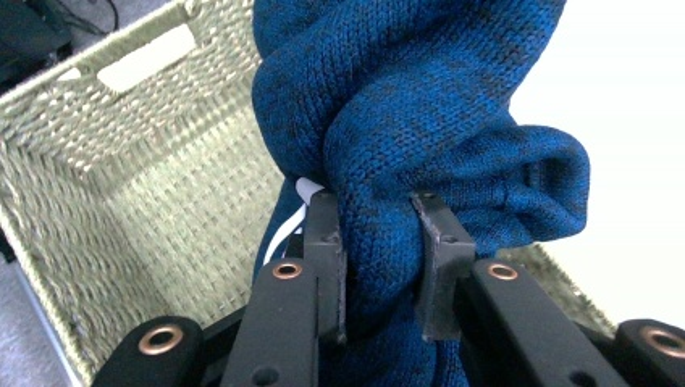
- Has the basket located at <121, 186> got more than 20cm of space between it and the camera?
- yep
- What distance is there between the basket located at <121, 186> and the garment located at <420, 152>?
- ~35.3cm
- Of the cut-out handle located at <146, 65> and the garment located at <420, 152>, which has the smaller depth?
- the garment
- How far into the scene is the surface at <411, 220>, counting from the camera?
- ~8.8cm
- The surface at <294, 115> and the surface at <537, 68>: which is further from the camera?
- the surface at <537, 68>
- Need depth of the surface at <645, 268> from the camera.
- ~32.0cm
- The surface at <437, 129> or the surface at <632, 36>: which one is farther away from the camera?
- the surface at <632, 36>
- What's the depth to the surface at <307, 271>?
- ~7.1cm
